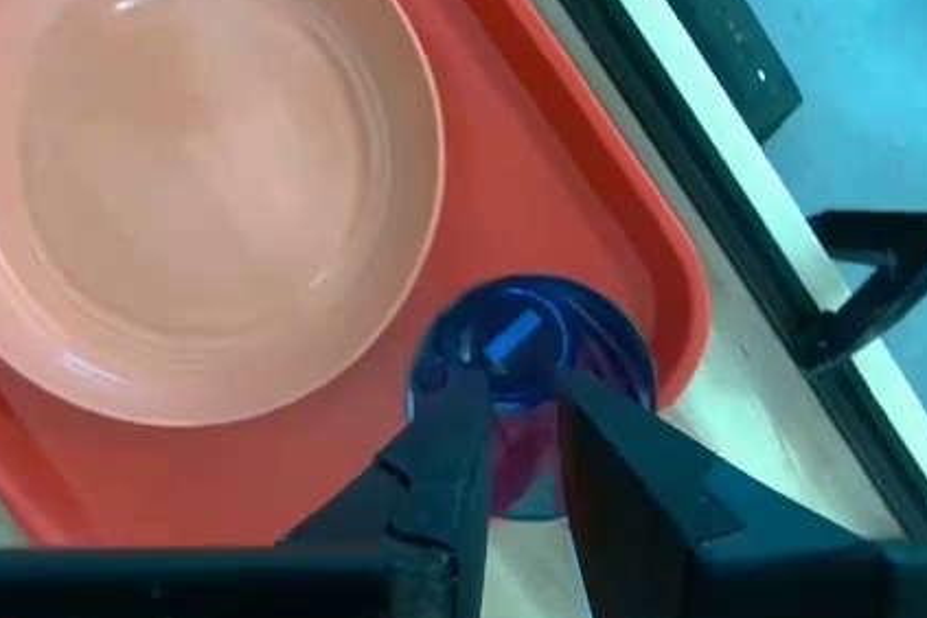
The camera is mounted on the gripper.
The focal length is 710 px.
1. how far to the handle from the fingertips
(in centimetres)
31.2cm
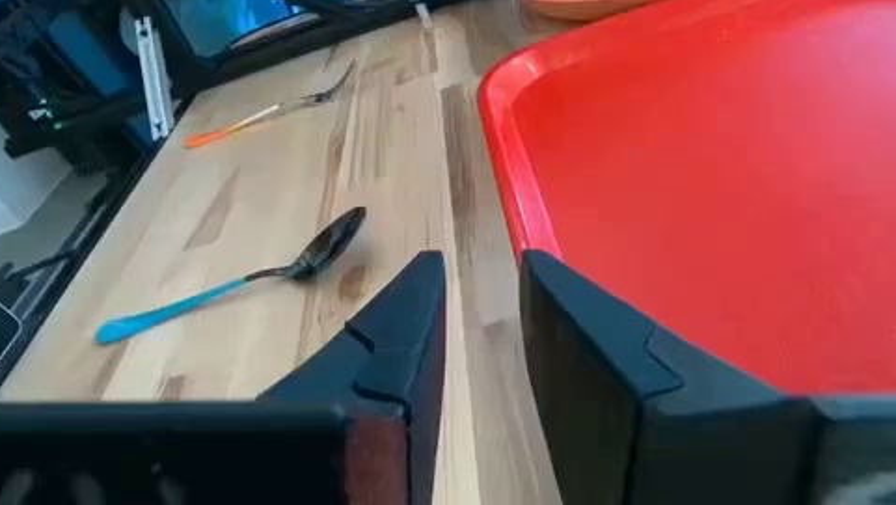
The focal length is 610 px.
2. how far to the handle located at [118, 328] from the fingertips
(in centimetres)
37.7cm
